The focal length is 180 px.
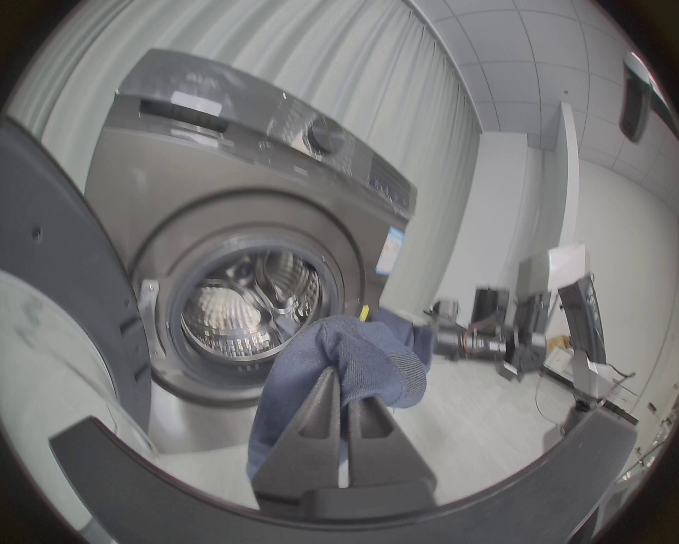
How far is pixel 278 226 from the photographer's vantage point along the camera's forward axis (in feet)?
0.88

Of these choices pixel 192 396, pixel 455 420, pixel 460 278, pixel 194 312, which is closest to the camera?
pixel 192 396

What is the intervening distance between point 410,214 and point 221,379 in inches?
21.22

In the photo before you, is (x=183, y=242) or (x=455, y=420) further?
(x=455, y=420)

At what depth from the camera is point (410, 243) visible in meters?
1.49

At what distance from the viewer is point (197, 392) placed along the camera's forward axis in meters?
0.26

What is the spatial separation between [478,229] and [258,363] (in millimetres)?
2621

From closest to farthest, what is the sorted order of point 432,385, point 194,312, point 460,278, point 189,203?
point 189,203, point 194,312, point 432,385, point 460,278

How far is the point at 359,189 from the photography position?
0.31m

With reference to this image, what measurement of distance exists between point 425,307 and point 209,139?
2.49m

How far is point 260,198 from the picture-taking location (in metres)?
0.23

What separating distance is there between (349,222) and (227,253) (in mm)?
209

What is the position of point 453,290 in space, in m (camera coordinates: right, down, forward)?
(1.470, 0.245, 2.129)

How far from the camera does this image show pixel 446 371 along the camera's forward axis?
44.13 inches

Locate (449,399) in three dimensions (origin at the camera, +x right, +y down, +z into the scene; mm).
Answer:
(637, 744, 829)

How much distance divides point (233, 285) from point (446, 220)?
2052 mm

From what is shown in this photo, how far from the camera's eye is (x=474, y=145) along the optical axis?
6.006 ft

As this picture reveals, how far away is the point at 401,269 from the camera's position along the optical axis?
1.55 m

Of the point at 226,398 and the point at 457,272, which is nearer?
the point at 226,398

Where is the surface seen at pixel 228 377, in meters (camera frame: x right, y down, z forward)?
(-0.218, 0.210, 0.299)

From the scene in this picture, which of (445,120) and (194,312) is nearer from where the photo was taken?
(194,312)

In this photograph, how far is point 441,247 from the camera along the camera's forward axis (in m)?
1.90

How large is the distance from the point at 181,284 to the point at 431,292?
240.9 cm
